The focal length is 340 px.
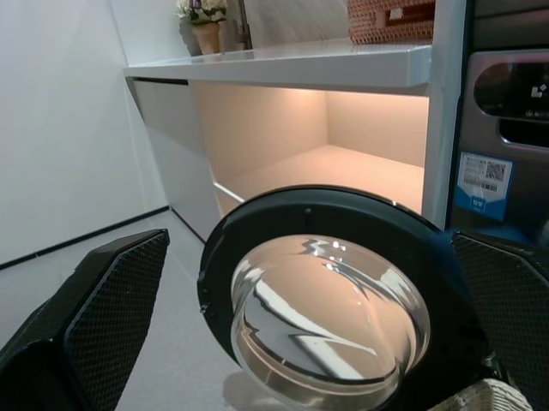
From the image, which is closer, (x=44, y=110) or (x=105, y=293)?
(x=105, y=293)

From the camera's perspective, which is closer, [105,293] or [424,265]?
[105,293]

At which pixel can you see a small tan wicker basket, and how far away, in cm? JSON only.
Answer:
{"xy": [394, 14], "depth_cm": 55.1}

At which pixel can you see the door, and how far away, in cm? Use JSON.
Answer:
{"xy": [330, 316], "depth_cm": 44.6}

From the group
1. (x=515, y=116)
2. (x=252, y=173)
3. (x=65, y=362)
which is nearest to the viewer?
(x=65, y=362)

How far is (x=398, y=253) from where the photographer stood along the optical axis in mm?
414

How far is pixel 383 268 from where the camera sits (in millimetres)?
424

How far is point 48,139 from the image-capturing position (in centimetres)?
150.7

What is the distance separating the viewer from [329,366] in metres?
0.48

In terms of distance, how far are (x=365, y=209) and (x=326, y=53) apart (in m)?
0.24

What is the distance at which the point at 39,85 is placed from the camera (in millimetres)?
1416

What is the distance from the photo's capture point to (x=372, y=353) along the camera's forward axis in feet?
1.46

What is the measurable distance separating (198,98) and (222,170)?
0.799 feet

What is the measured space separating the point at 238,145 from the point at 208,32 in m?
0.88

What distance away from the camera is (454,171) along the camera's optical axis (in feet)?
1.37

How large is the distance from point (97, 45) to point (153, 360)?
4.434 ft

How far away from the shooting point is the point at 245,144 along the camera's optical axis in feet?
3.67

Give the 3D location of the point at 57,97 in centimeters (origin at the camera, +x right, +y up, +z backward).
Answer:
(-96.0, 50.7, -146.5)

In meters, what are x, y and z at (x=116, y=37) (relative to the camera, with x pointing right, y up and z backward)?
(-0.715, 0.794, -1.503)
